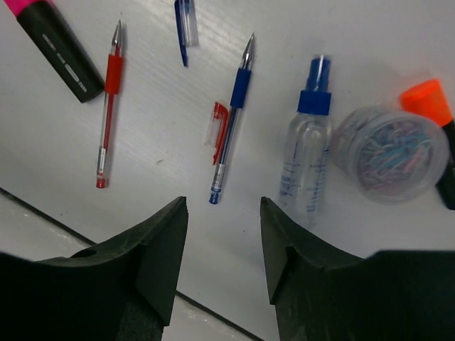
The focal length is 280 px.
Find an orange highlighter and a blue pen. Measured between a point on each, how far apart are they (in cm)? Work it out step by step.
Orange highlighter: pixel (424, 99), depth ≈ 19.7 cm
Blue pen: pixel (244, 74), depth ≈ 21.0 cm
Gap in the image plane ≈ 13.0 cm
Depth gap = 21.0 − 19.7 = 1.3 cm
Distance = √(gap in the image plane² + depth gap²) = √(13.0² + 1.3²) = 13.1 cm
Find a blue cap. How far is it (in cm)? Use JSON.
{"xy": [315, 97], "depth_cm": 19.2}
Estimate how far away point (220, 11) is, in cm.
20.4
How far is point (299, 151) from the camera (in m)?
0.20
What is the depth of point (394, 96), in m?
0.21
